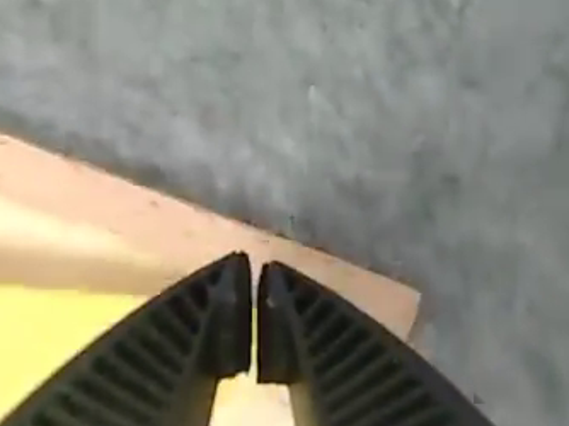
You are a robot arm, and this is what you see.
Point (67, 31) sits 15.7 cm from the camera.
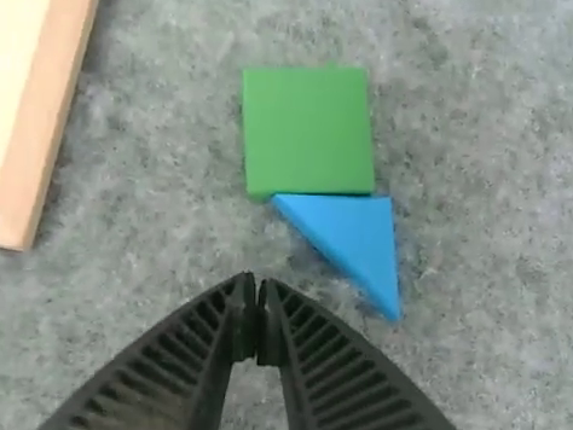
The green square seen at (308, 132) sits 15.0 cm from the camera.
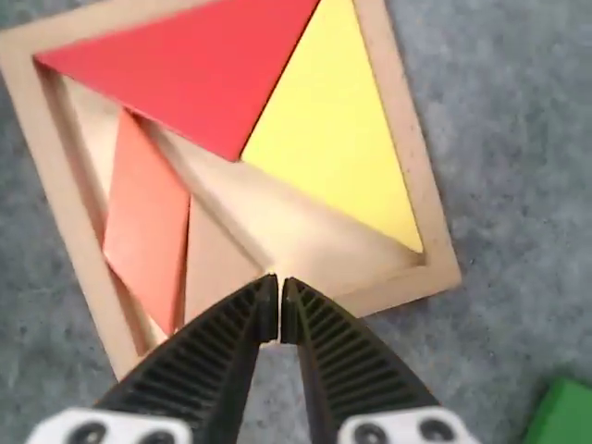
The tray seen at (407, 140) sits 14.3 cm from the camera.
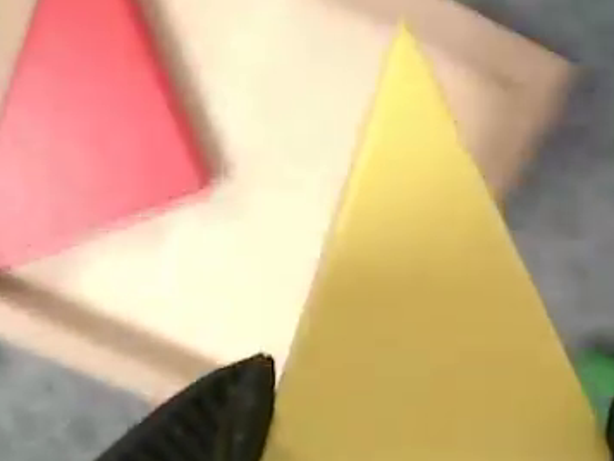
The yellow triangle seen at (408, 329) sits 10.4 cm from the camera.
